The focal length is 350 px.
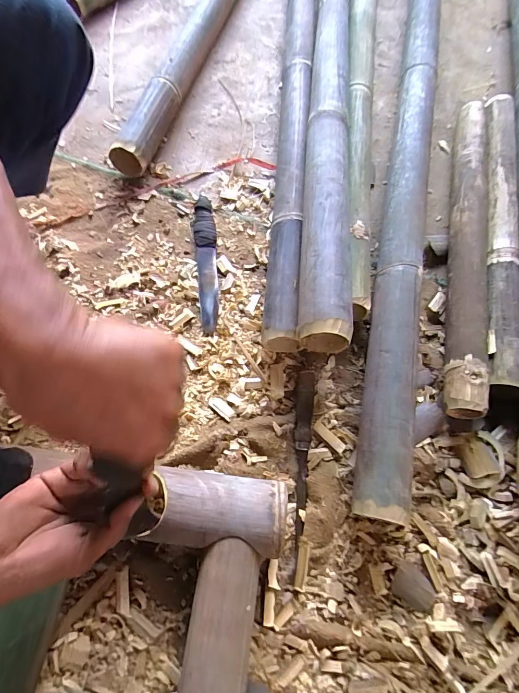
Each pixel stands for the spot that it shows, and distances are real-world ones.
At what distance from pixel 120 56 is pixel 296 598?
1077 mm

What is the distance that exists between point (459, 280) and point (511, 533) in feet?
1.15

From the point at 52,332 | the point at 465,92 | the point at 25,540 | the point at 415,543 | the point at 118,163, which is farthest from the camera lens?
the point at 465,92

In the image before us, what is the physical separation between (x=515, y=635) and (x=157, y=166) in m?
0.88

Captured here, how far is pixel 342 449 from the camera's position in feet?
1.58

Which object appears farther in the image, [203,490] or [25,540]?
[203,490]

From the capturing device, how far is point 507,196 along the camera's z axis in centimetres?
60.8

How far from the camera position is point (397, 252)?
0.55 m

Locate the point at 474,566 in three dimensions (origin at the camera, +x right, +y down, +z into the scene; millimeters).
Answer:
(264, 269, 435)

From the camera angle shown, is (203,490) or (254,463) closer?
(203,490)

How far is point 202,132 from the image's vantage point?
716 millimetres

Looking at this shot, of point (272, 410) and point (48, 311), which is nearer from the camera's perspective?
point (48, 311)

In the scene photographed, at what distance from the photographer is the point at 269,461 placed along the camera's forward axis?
48.2cm

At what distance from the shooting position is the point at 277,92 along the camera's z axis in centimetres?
76.2

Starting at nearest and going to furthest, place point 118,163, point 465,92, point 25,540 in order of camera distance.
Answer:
point 25,540 < point 118,163 < point 465,92

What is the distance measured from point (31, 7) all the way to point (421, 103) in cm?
64.2

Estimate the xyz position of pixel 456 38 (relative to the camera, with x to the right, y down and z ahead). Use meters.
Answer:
(0.489, -0.762, 0.878)

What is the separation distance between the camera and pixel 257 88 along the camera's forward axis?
0.77 m

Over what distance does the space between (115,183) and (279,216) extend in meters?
0.32

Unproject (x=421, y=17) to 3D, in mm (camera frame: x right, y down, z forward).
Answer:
(356, -722, 779)

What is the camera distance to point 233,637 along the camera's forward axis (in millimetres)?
355

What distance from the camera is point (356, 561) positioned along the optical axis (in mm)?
438

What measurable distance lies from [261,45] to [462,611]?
44.27 inches
